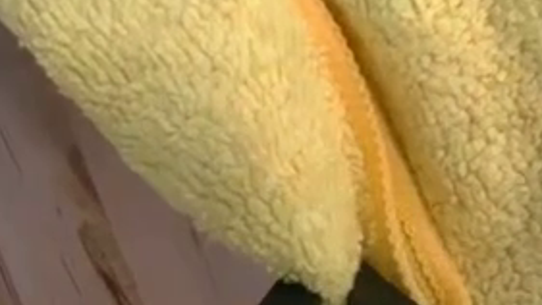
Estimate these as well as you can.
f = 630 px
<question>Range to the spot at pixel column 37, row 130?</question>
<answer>173 millimetres</answer>
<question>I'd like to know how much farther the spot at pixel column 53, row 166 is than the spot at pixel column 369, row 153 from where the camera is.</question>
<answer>65 millimetres</answer>
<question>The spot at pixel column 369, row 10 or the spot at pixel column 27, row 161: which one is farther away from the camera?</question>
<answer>the spot at pixel column 27, row 161</answer>
